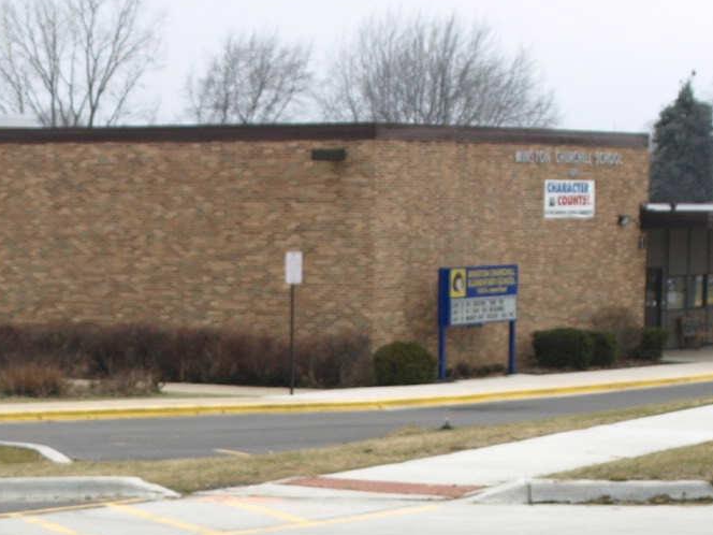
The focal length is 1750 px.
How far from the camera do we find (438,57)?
265 feet

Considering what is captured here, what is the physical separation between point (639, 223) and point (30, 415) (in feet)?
62.8

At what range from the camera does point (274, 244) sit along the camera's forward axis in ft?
119

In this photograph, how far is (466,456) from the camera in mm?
17426

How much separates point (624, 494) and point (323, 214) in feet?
70.1

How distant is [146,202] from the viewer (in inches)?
1464

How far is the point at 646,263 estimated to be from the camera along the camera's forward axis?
141 feet

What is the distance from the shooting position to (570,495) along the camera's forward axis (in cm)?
1496

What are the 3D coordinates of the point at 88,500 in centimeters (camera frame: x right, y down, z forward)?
(-239, 208, 1540)

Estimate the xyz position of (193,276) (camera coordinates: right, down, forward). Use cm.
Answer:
(-345, 19, 3684)

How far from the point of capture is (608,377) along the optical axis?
36580mm

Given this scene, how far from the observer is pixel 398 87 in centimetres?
8068

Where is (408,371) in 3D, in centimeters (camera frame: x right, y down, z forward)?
(98, 206, 3518)

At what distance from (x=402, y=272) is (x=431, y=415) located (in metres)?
7.46

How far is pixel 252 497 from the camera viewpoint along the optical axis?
15.3m
